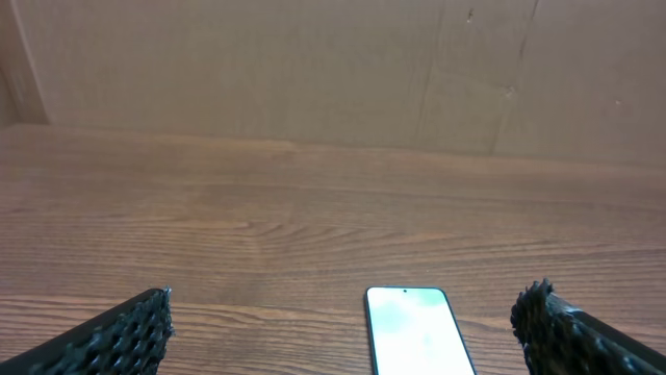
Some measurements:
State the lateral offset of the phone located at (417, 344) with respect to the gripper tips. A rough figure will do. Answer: 69 mm to the right
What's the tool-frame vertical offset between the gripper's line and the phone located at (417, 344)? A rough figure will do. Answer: 163 mm down
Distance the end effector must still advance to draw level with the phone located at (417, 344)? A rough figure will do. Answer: 120 mm
